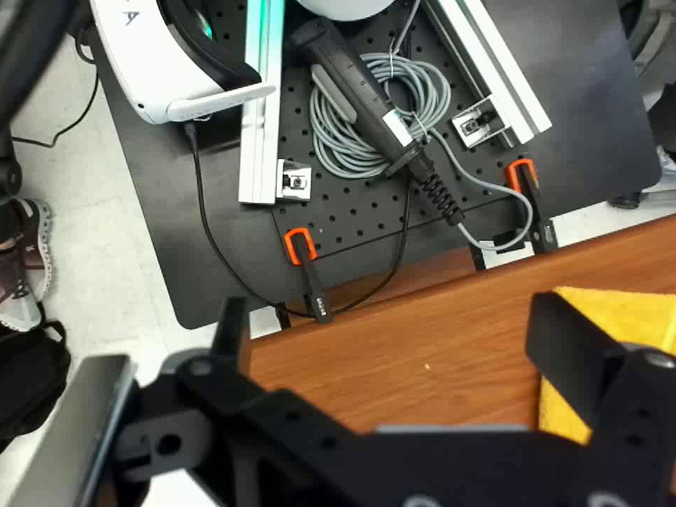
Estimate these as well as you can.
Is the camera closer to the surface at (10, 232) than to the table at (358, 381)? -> no
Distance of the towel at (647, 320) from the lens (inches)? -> about 21.3 in
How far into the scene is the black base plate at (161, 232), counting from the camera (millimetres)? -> about 578 mm
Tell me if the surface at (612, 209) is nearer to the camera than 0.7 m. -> no
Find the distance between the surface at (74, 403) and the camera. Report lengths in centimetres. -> about 9.7 cm
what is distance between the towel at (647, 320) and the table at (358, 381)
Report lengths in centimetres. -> about 29.8 cm
